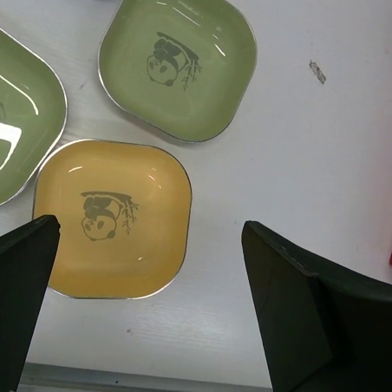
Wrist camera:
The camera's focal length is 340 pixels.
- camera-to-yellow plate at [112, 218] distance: 0.340 meters
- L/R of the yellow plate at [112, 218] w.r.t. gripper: left
